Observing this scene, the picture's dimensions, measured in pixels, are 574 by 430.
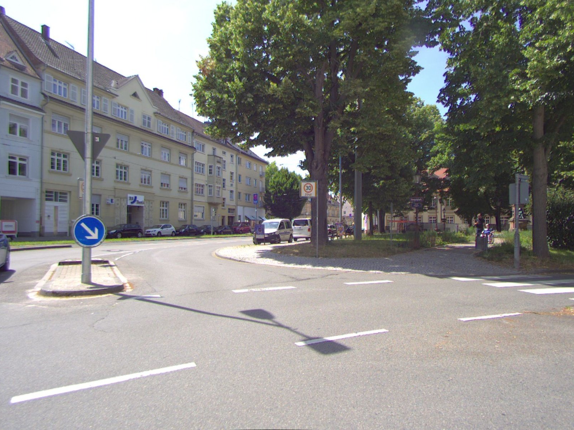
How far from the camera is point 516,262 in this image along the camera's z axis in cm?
1354

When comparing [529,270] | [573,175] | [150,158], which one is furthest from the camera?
[150,158]

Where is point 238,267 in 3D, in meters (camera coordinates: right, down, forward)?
(-1.52, 1.59, 11.00)

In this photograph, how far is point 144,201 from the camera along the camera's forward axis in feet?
139

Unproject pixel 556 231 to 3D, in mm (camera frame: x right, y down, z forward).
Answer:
(14251, 824, 19197)

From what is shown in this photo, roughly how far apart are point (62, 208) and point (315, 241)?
28318 millimetres

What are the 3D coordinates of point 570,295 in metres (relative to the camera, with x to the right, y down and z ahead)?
(6.24, 1.71, 7.99)

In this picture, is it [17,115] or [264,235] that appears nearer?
[264,235]

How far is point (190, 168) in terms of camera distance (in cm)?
5128

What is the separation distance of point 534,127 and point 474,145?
94.6 inches

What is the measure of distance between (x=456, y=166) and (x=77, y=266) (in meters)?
17.3

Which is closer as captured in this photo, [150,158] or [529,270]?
[529,270]

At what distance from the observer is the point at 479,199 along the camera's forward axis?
42.4m

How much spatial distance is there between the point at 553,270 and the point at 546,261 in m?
1.24

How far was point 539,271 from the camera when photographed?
12309mm

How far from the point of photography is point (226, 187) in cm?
6100

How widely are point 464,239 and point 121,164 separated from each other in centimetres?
3496

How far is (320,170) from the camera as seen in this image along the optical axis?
16377 mm

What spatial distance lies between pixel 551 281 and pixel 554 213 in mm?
11472

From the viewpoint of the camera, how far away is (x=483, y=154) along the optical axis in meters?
15.4

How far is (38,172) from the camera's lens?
1198 inches

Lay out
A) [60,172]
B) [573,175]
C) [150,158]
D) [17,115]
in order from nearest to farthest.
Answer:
[573,175] < [17,115] < [60,172] < [150,158]

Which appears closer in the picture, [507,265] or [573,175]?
[507,265]
